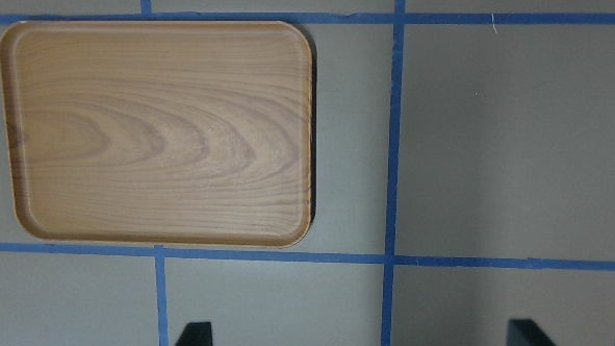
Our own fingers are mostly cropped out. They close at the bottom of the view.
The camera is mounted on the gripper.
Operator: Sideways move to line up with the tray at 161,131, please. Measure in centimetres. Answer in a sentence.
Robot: The lateral move that lines the hand up with the tray at 161,131 is 17 centimetres to the left.
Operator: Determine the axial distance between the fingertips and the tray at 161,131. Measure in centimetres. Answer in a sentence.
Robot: The axial distance from the jaws to the tray at 161,131 is 33 centimetres.
